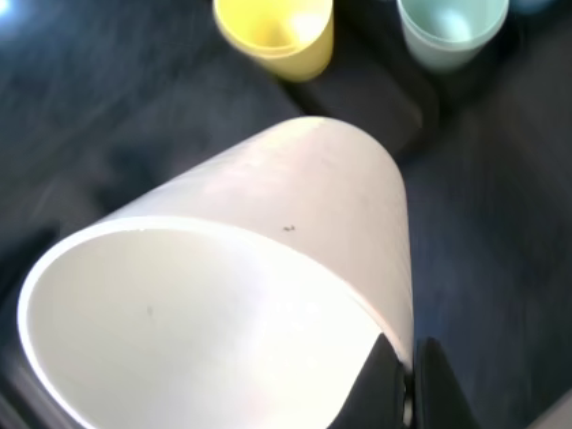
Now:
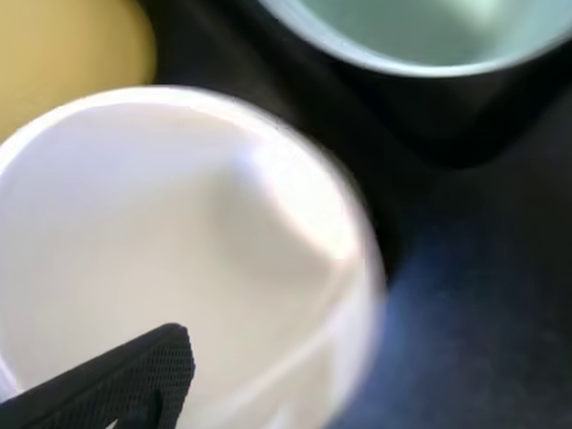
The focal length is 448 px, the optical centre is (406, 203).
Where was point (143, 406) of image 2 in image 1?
on the gripper
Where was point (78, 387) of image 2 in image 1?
on the gripper
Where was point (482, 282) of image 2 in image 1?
[452, 177]
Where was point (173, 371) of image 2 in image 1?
on the gripper
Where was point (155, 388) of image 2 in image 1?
on the gripper
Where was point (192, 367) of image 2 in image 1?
on the gripper
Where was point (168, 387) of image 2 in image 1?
on the gripper
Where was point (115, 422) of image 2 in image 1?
on the gripper
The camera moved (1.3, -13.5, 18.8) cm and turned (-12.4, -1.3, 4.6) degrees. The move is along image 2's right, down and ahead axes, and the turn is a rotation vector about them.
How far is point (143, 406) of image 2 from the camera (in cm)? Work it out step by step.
Match in image 1: it moves with the camera, so can't triangulate
Depth ≈ 8.0 cm
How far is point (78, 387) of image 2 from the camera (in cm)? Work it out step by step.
Match in image 1: it moves with the camera, so can't triangulate
Depth ≈ 7.0 cm
